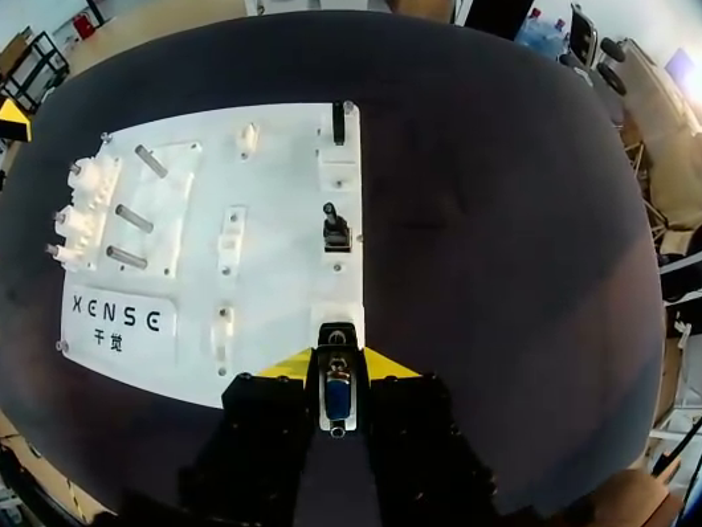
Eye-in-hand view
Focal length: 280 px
<question>Less than 90 millimetres between the lens and the point at 298,297?
(A) Yes (B) No</question>
<answer>B</answer>
<question>If you measured straight from the point at 347,314 to the point at 192,315 with a ruler, what would you get?
(A) 72 millimetres (B) 46 millimetres (C) 112 millimetres</question>
<answer>C</answer>
<question>As seen in the photo, which lies farther from the camera: the point at 190,49 or the point at 192,315?
(A) the point at 192,315 (B) the point at 190,49</question>
<answer>B</answer>
